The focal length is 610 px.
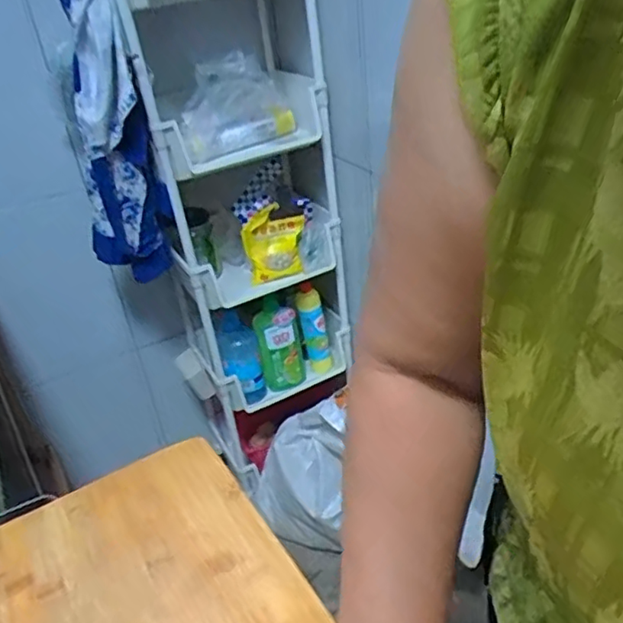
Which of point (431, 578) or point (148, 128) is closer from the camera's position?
point (431, 578)

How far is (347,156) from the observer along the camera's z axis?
1.207m

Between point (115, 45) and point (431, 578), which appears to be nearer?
point (431, 578)

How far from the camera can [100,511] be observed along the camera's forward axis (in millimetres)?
508

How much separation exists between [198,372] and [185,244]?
380 mm

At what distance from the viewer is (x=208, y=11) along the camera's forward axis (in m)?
1.023

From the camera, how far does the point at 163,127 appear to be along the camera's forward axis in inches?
40.25

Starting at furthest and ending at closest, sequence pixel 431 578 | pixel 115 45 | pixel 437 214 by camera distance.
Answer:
pixel 115 45
pixel 431 578
pixel 437 214

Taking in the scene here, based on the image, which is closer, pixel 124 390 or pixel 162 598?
pixel 162 598

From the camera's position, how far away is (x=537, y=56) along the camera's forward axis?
210 mm

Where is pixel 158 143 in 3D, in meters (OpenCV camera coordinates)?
(-0.258, -0.284, 1.022)

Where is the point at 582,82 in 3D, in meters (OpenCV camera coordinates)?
(0.090, -0.076, 0.200)

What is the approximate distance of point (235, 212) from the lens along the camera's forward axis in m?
1.242

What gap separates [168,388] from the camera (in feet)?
5.045

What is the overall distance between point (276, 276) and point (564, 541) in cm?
105.6

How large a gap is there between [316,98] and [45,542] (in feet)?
2.904

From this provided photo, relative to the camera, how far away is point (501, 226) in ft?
0.771

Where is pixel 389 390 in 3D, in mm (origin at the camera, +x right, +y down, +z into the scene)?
(46, 46, 356)

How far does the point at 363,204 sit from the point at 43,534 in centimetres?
95.1

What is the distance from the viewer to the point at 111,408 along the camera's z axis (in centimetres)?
145.9

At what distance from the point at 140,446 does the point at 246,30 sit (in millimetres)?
998

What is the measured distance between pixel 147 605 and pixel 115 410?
1.097 meters

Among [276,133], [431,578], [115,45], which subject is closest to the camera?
[431,578]
